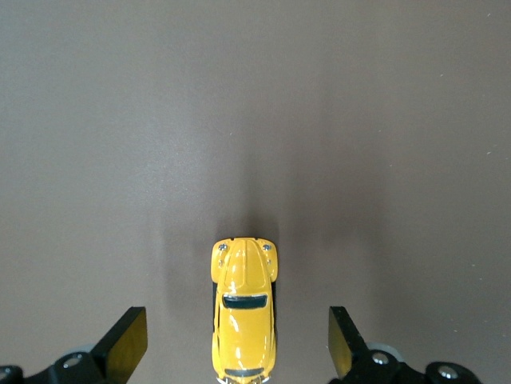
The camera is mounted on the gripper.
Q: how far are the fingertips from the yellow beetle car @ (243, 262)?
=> 0.05m
